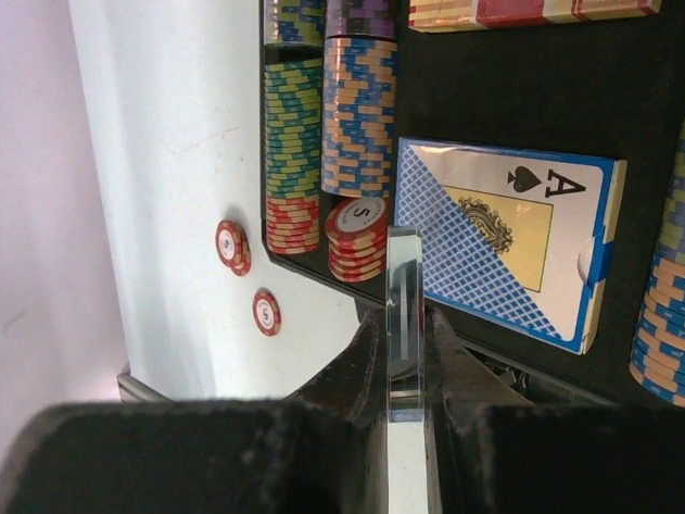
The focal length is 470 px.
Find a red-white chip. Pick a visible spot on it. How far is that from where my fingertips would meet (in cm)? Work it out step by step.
Where the fingertips would meet: at (408, 316), depth ≈ 14.9 cm
Red-white chip: at (266, 314), depth ≈ 40.6 cm
Ahead = object depth - fingertip depth = 40.6 - 14.9 = 25.7 cm
Right of the fingertips ≈ -12.4 cm
Down from the fingertips ≈ 2.8 cm
Distance = sqrt(ahead^2 + right^2 + down^2) = sqrt(25.7^2 + (-12.4)^2 + 2.8^2) = 28.7 cm
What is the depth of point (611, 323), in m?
0.157
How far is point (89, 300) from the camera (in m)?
0.710
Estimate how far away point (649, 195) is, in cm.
14.2
